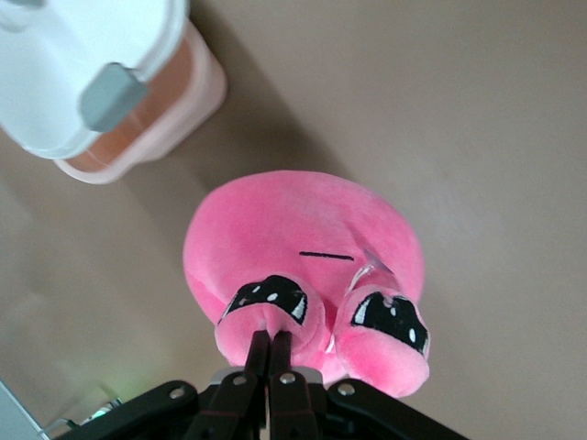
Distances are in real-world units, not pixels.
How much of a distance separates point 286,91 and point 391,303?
16.04 inches

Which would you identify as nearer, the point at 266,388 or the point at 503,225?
the point at 266,388

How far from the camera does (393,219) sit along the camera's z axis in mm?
217

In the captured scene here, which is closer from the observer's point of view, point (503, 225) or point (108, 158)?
point (108, 158)

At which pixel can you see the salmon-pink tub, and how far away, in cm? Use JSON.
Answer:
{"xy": [174, 115], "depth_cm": 39.9}

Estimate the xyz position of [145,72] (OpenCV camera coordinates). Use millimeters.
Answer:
(-137, -136, 322)

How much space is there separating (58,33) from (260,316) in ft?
1.100

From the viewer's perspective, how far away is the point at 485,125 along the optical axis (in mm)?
469

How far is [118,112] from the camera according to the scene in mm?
333

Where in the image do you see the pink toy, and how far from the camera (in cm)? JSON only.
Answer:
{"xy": [303, 230], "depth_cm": 20.9}

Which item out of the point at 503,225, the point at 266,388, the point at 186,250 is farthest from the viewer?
the point at 503,225

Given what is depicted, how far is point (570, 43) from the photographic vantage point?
43.5cm

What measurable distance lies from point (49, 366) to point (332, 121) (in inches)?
27.71

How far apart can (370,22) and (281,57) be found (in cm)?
12.8

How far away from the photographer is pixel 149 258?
59.7 cm

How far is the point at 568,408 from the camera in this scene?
520 mm

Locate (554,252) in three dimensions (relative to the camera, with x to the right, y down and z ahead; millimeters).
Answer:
(356, 43, 483)

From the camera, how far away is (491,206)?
0.487 meters

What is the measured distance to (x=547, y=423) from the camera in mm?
530
